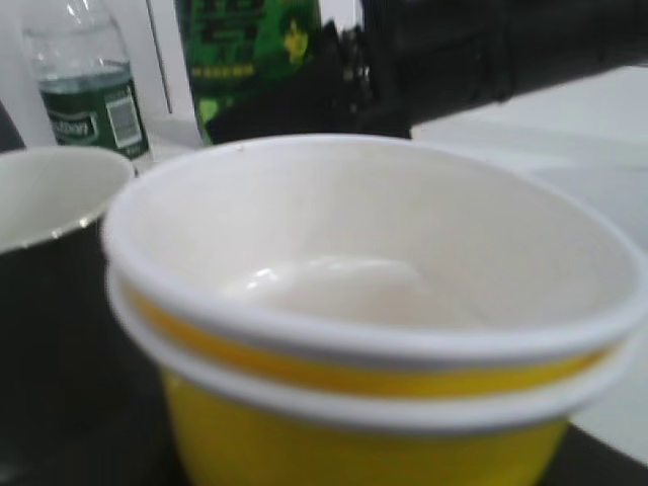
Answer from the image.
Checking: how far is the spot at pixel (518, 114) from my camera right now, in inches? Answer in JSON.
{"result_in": 18.5}

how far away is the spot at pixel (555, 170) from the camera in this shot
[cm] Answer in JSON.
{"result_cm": 36.3}

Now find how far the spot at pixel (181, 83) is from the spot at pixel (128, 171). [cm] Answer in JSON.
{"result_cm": 38.2}

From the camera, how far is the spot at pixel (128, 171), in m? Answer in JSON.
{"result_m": 0.181}

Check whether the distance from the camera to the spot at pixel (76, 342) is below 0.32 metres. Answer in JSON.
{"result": true}

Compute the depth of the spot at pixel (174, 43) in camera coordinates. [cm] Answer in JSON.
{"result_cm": 51.3}

